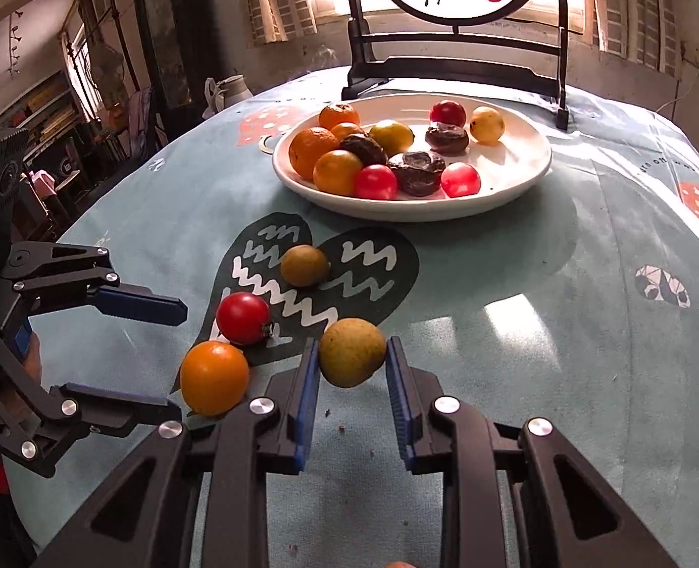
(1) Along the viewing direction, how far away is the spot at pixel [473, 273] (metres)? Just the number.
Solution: 0.175
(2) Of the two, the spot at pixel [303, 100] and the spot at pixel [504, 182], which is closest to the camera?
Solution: spot at pixel [504, 182]
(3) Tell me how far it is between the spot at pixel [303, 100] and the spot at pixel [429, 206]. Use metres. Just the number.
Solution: 0.420
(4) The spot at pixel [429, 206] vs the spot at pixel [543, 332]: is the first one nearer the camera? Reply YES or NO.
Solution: NO.
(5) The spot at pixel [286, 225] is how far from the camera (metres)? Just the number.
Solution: 0.239
